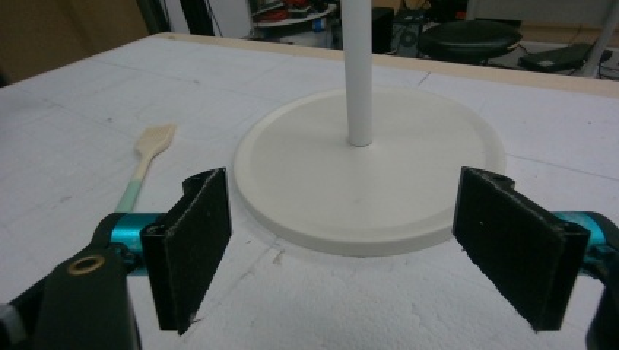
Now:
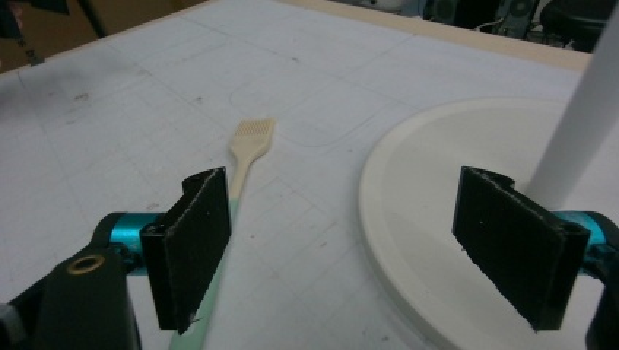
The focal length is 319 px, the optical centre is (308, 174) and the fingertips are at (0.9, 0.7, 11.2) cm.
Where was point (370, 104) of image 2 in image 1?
[253, 105]
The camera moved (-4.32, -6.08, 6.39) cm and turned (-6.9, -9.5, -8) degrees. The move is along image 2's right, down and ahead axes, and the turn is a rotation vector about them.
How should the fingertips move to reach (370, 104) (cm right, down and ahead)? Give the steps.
In image 1: (253, 105)
Lens distortion: small
Corrected for the turn = (253, 105) rotated by (6.9, 9.5, 8) degrees = (318, 61)
Shift in x = 318 - 370 = -52 px
Pixels from centre = 318 - 308 = 10 px
Depth = (focal length · move right - pixels from centre · move ahead) / shift = (319 · (-4.32) - 10 · 6.39) / (-52) = (-1378.08 - 63.9) / (-52) = -1441.98 / (-52) = 27.7 cm
Right of the camera = (x - centre x) · depth / focal length = (370 - 308) · 27.7 / 319 = 5.4 cm
Down from the camera = (y - centre y) · depth / focal length = (104 - 174) · 27.7 / 319 = -6.1 cm
Offset = (right, down, depth) - fingertips = (5.4, -6.1, 27.7) - (0.9, 0.7, 11.2) = (4.5, -6.8, 16.5) cm
If I closed now, would that point be between the fingertips? no
